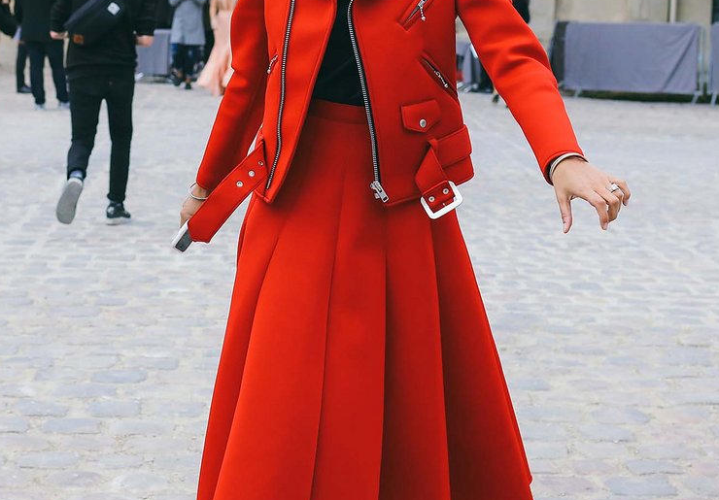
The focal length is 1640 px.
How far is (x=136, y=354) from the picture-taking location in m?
6.87

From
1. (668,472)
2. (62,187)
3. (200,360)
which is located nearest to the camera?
(668,472)

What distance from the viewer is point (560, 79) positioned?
2324cm

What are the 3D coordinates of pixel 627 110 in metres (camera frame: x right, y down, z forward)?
(3.52, -1.85, 21.86)

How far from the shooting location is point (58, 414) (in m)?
5.86

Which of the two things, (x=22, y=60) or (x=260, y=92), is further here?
(x=22, y=60)

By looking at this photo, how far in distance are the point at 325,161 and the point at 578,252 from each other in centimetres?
667

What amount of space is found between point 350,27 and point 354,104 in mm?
169

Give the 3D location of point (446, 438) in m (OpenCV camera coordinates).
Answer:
(0.19, 0.41, 3.60)

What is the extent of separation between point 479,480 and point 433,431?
27 cm

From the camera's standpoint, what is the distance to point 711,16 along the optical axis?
27.0 m

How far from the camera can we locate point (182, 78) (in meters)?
24.2

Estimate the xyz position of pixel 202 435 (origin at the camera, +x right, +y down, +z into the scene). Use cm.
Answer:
(-54, 64, 568)

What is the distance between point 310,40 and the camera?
11.4ft

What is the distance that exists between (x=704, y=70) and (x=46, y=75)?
10.9 m

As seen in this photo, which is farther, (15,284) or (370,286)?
(15,284)

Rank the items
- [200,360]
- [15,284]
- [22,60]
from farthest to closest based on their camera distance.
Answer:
1. [22,60]
2. [15,284]
3. [200,360]

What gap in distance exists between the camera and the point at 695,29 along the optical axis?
2327 centimetres

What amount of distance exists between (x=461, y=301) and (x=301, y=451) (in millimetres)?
534

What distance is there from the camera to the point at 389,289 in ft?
11.5

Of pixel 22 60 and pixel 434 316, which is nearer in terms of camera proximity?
pixel 434 316

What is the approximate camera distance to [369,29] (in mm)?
3449

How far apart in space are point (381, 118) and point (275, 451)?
2.39ft
